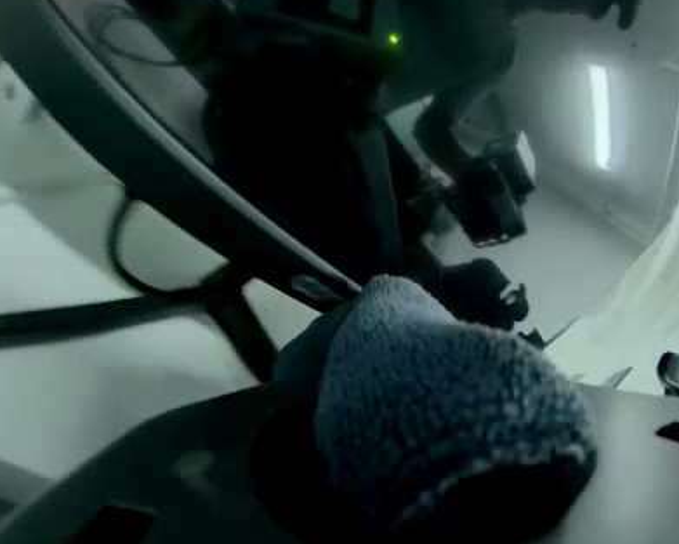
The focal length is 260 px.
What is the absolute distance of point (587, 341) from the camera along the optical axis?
191.8 cm

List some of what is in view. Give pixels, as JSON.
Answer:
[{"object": "bunched blue cloth", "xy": [438, 411]}]

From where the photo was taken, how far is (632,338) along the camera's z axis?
1.61 metres

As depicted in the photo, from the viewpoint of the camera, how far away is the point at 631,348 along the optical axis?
1.59 metres

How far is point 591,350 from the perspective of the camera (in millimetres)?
1874

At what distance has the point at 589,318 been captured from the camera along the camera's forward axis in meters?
1.41
